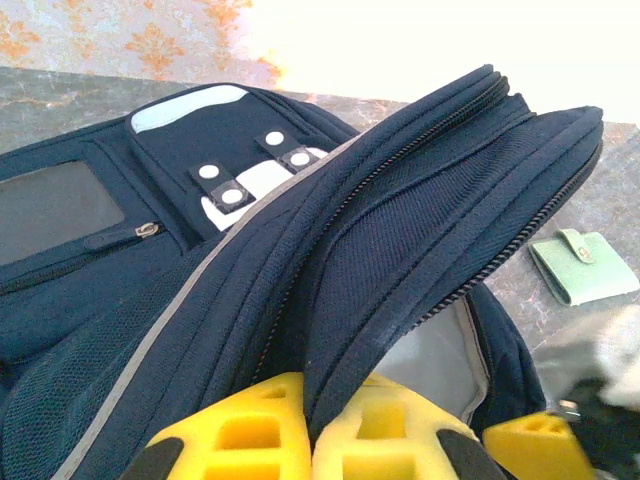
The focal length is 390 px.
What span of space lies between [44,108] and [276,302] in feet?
1.42

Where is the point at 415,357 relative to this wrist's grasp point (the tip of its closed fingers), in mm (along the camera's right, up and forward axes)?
(66, -43, 170)

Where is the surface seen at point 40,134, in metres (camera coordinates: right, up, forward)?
(-0.267, 0.103, 0.378)

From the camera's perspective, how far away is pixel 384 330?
6.8 cm

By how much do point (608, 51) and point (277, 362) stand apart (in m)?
0.65

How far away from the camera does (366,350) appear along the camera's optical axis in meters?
0.07

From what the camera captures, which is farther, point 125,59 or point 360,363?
point 125,59

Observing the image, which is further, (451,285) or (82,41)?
(82,41)

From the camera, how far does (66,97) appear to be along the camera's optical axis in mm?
411

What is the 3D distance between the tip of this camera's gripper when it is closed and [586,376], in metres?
0.08

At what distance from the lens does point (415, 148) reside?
3.76 inches

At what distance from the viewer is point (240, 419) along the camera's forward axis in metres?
0.07

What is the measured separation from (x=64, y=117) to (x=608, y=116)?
0.76 metres

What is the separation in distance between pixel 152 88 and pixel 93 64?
0.211 feet

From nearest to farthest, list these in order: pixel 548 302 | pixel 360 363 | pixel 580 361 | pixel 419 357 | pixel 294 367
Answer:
pixel 360 363
pixel 294 367
pixel 580 361
pixel 419 357
pixel 548 302

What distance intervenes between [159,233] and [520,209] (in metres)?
0.25

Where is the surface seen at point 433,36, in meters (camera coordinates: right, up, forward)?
(0.141, 0.244, 0.465)

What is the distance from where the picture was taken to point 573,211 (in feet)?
1.61

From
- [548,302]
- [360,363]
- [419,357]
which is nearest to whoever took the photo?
[360,363]

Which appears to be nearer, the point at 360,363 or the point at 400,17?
the point at 360,363

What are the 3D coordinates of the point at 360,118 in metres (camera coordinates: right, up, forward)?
(0.057, 0.155, 0.496)

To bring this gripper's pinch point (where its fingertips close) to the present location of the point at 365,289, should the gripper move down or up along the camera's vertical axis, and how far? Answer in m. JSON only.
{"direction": "up", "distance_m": 0.025}

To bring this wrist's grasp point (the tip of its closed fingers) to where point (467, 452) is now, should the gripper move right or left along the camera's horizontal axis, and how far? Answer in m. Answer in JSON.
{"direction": "right", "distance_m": 0.021}

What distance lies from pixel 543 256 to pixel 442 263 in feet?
1.35

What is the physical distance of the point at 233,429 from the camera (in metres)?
0.07

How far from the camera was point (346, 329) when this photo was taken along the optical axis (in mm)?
74

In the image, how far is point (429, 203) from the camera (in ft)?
0.28
